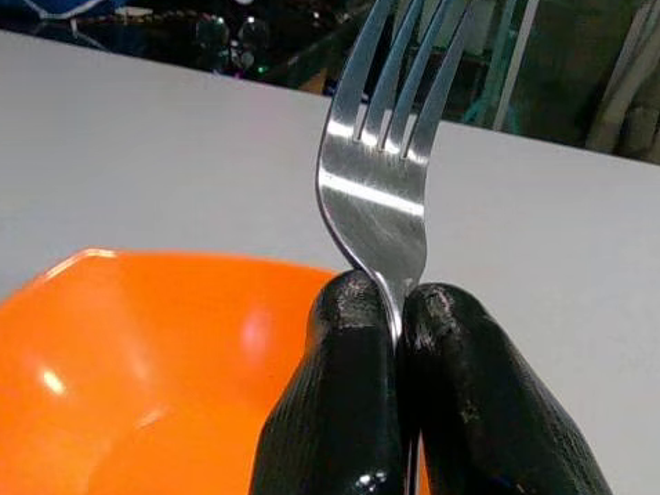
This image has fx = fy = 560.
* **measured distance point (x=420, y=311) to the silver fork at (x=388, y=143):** 4.9 cm
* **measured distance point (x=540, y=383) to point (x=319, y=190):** 5.9 cm
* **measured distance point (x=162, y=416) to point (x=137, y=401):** 1.2 cm
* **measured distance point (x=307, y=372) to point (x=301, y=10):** 105.1 cm
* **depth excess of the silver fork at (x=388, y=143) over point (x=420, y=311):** 3.6 cm
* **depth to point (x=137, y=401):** 22.6 cm
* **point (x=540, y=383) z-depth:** 7.1 cm
